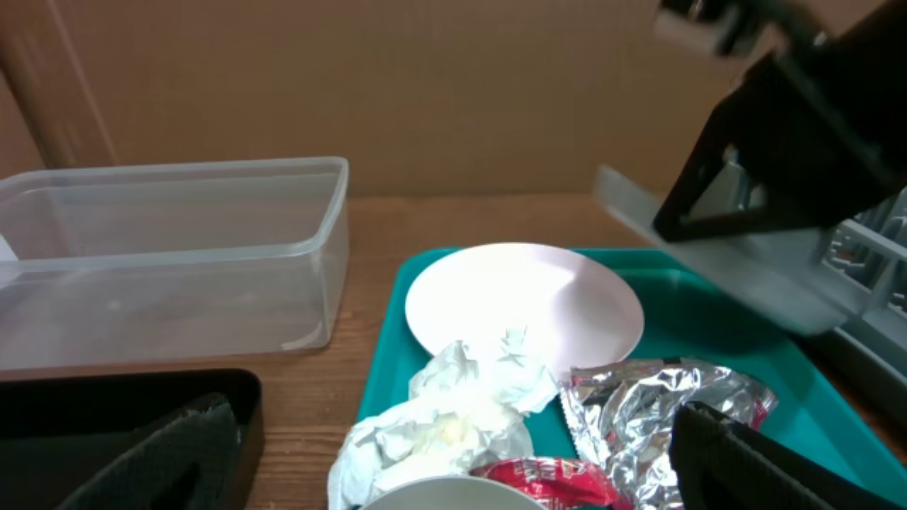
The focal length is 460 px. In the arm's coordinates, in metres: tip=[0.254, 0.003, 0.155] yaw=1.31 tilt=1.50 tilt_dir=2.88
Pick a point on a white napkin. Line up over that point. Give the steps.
White napkin: pixel (455, 429)
Where the gripper would land: below the image
Offset right in the image ≈ 0.000 m
Offset up in the image ≈ 0.097 m
Image right, in the arm's axes = (cos(yaw), sin(yaw)) = (cos(1.31), sin(1.31)) = (0.258, 0.966)
Image up, in the arm's axes = (-sin(yaw), cos(yaw)) = (-0.966, 0.258)
Move = offset right × image right + offset up × image up = 0.000 × (0.258, 0.966) + 0.097 × (-0.966, 0.258) = (-0.094, 0.025) m
Target = tip + move = (0.254, 0.003) + (-0.094, 0.025) = (0.160, 0.028) m
Distance to move = √((-0.094)² + 0.025²) = 0.097 m
Lined up already (within 0.02 m)? 0.097 ≥ 0.02, so no
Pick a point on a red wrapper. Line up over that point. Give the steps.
Red wrapper: pixel (564, 482)
Where the gripper would land: below the image
Offset right in the image ≈ 0.056 m
Offset up in the image ≈ 0.081 m
Image right, in the arm's axes = (cos(yaw), sin(yaw)) = (cos(1.31), sin(1.31)) = (0.258, 0.966)
Image up, in the arm's axes = (-sin(yaw), cos(yaw)) = (-0.966, 0.258)
Move = offset right × image right + offset up × image up = 0.056 × (0.258, 0.966) + 0.081 × (-0.966, 0.258) = (-0.064, 0.075) m
Target = tip + move = (0.254, 0.003) + (-0.064, 0.075) = (0.190, 0.078) m
Distance to move = √((-0.064)² + 0.075²) = 0.099 m
Lined up already (within 0.02 m)? 0.099 ≥ 0.02, so no
